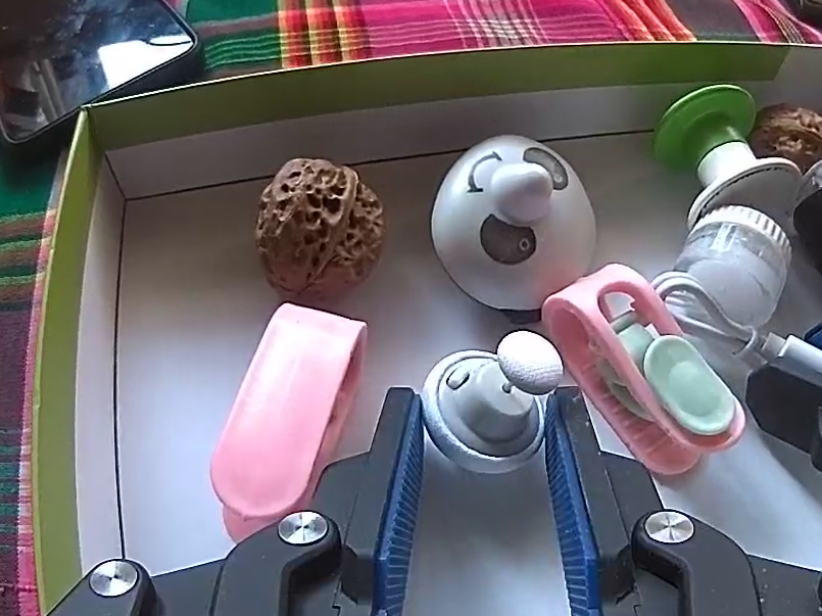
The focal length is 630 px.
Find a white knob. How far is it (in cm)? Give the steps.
Pixel: (531, 362)
Edges: (498, 346), (561, 378)
Size in pixels = √((561 - 498)² + (378 - 346)²) = 71 px
Physical size ≈ 1.2 cm
Distance from the camera = focal length × physical size / size in pixels = 630 × 1.2 / 71 = 10.6 cm
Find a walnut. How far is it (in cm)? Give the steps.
Pixel: (321, 223)
Edges: (258, 218), (382, 239)
Size in pixels = √((382 - 258)² + (239 - 218)²) = 126 px
Physical size ≈ 2.7 cm
Distance from the camera = focal length × physical size / size in pixels = 630 × 2.7 / 126 = 13.5 cm
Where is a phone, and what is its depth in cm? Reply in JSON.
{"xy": [65, 25], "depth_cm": 18.6}
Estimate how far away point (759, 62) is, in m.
0.178
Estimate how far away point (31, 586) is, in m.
0.094
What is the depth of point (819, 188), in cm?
15.6
